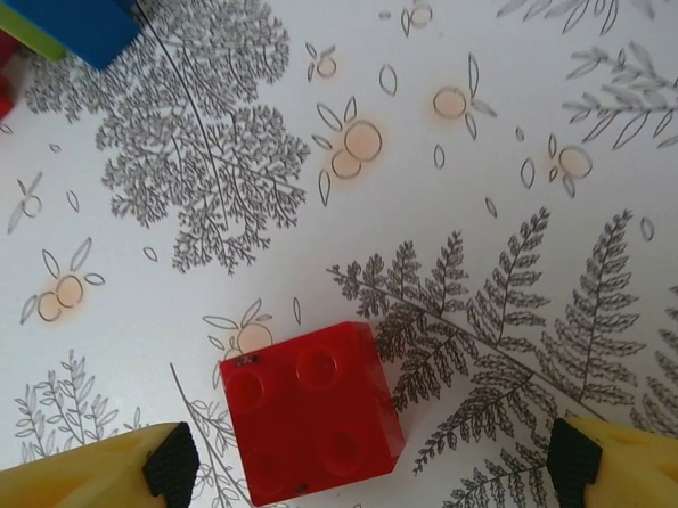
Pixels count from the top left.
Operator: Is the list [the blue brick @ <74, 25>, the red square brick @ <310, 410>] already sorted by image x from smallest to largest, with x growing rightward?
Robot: yes
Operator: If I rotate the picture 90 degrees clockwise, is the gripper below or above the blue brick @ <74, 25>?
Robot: below
